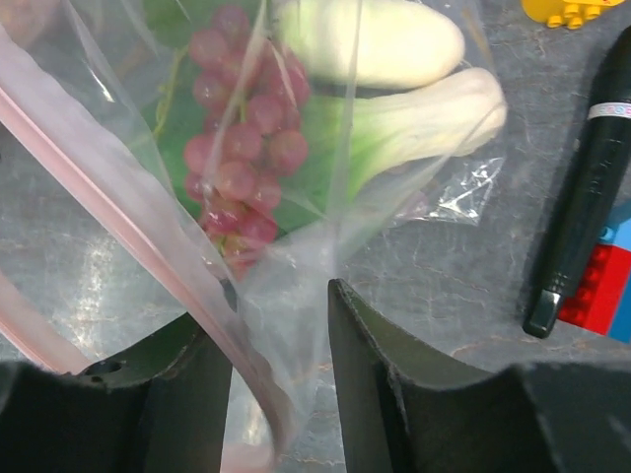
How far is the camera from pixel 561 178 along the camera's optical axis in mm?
344

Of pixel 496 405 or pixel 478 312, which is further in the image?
pixel 478 312

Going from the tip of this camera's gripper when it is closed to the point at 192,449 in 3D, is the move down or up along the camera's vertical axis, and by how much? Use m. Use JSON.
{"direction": "down", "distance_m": 0.022}

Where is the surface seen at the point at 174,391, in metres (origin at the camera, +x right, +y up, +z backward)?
(-0.022, -0.024, -0.064)

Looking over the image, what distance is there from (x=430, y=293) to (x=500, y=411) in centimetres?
30.8

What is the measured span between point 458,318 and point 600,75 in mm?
208

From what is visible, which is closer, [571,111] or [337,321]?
[337,321]

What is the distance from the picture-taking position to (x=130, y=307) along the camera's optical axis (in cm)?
30.6

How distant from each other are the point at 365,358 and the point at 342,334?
0.030 meters

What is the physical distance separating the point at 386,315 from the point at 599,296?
0.495 feet

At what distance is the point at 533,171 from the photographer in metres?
0.341

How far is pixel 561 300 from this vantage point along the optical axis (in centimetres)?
31.9

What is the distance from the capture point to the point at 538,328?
1.059 feet

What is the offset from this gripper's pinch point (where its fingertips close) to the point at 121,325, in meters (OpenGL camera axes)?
(-0.132, -0.049, -0.157)

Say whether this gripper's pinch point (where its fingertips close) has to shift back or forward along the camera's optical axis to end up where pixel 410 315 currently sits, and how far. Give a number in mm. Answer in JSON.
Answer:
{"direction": "forward", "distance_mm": 185}

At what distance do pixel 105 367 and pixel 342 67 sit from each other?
0.243m

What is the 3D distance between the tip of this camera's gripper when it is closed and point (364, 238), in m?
0.182

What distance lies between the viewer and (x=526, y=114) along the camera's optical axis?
338mm

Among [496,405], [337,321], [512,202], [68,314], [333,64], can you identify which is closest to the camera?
[496,405]

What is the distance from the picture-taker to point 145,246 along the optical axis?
0.095 meters

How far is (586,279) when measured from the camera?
0.322 metres

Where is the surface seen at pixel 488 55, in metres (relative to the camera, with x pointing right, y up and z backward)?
(0.131, 0.138, -0.332)

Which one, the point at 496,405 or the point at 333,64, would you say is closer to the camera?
the point at 496,405

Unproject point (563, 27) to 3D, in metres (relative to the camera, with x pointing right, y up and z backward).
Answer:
(0.190, 0.161, -0.338)

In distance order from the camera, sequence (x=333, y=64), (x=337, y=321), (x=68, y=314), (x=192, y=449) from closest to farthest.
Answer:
(x=192, y=449) → (x=337, y=321) → (x=333, y=64) → (x=68, y=314)

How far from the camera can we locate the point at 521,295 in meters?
0.344

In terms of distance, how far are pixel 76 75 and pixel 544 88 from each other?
347 millimetres
